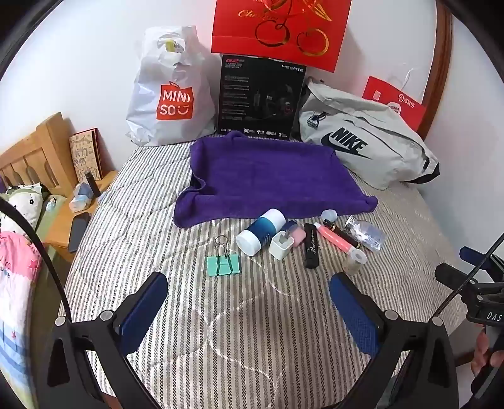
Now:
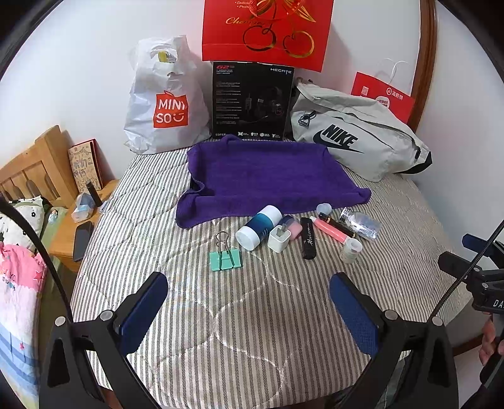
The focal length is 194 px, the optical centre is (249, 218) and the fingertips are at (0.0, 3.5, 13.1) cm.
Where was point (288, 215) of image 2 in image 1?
[292, 220]
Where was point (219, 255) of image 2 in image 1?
[217, 259]
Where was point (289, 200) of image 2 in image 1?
[294, 204]
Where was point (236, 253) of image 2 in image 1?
[235, 258]
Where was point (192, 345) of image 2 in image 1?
[184, 352]
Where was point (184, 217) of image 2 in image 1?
[183, 216]
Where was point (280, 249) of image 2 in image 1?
[281, 256]
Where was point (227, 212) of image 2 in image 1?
[228, 213]
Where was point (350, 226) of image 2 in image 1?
[355, 236]
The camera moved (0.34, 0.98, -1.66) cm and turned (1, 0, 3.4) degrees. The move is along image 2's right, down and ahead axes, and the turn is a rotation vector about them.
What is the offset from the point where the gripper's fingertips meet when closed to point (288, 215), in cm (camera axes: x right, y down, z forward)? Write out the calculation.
Match in image 1: (292, 220)
Lens distortion: small
With the camera's turn undone = (292, 220) rotated by (-1, 0, -3.4) degrees = (292, 221)
Disparity in y = 221 − 215 = 6 px, too small to triangulate
Depth ≈ 31.8 cm
Right of the camera ≈ 6.6 cm
Down from the camera ≈ -0.5 cm
From the fingertips = (right, down, depth) − fingertips = (6.6, -0.5, 31.8) − (0.0, 3.5, 13.1) = (6.6, -4.0, 18.7) cm
If I closed now, would that point be between the fingertips? no
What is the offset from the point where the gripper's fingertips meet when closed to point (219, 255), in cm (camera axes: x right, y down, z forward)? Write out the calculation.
Match in image 1: (217, 259)
Lens distortion: small
With the camera's turn undone = (217, 259) rotated by (-1, 0, -3.4) degrees = (219, 264)
Disparity in y = 264 − 255 = 9 px, too small to triangulate
Depth ≈ 26.1 cm
Right of the camera = (x − centre x) × depth ÷ focal length = (219 − 249) × 26.1 ÷ 194 = -4.0 cm
Down from the camera = (y − centre y) × depth ÷ focal length = (255 − 218) × 26.1 ÷ 194 = 5.0 cm
From the fingertips = (right, down, depth) − fingertips = (-4.0, 5.0, 26.1) − (0.0, 3.5, 13.1) = (-4.0, 1.5, 13.0) cm
If I closed now, would that point be between the fingertips? no
